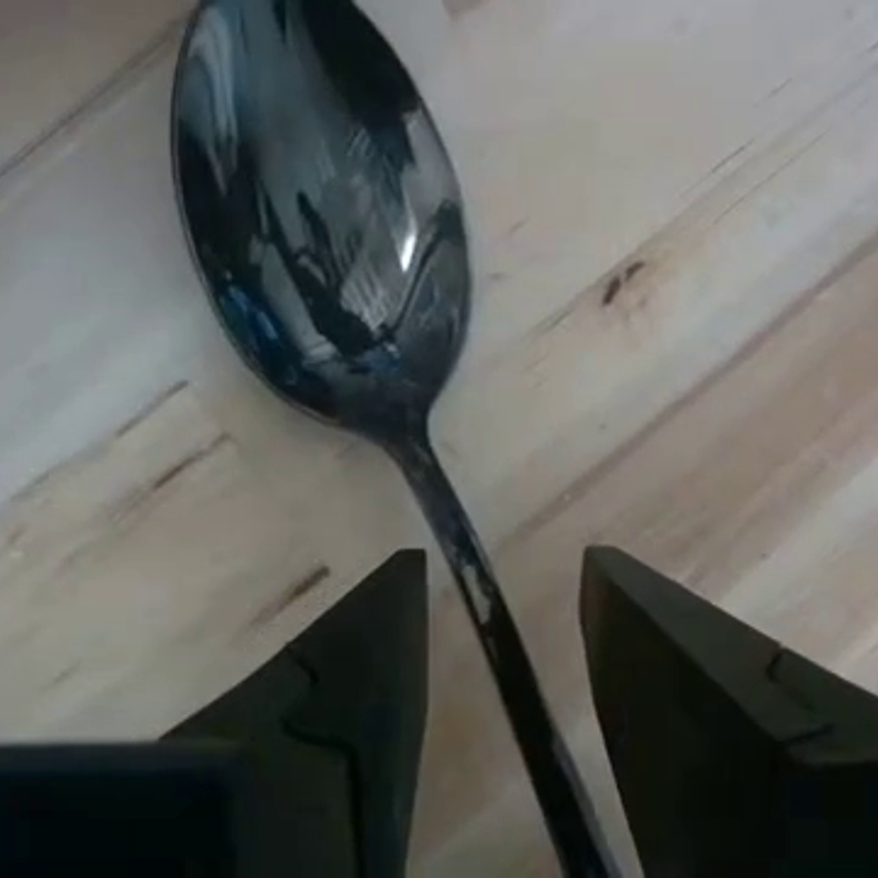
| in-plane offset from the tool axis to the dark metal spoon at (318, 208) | Left by 2.8 cm, then up by 4.9 cm. |
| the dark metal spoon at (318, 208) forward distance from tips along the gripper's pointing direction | 1.7 cm. |
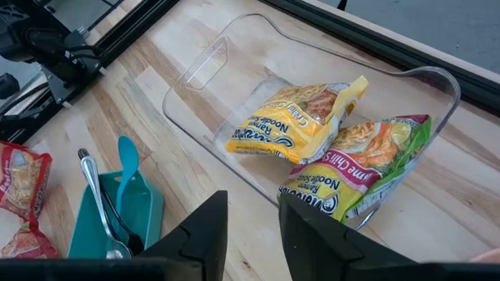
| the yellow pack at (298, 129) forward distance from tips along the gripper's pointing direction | 17.1 cm. |
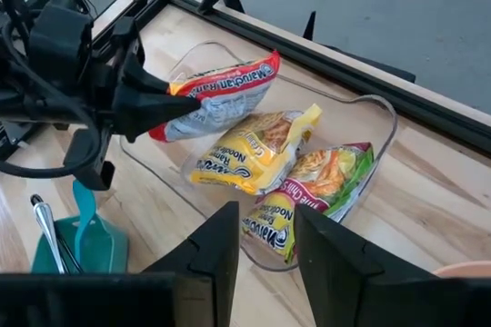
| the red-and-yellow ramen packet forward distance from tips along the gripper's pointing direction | 20.4 cm. |
